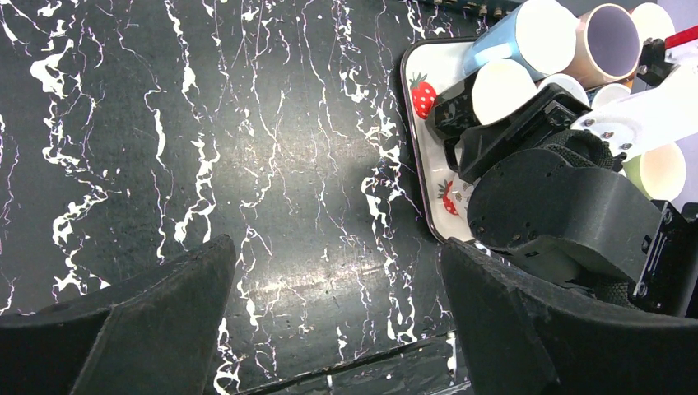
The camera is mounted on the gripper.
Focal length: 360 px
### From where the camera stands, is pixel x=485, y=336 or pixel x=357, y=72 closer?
Pixel x=485, y=336.

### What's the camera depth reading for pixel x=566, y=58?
~15.1 inches.

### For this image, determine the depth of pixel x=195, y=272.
~4.3 inches.

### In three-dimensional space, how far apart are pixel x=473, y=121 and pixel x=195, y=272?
~12.5 inches.

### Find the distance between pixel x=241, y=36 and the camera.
~15.5 inches.

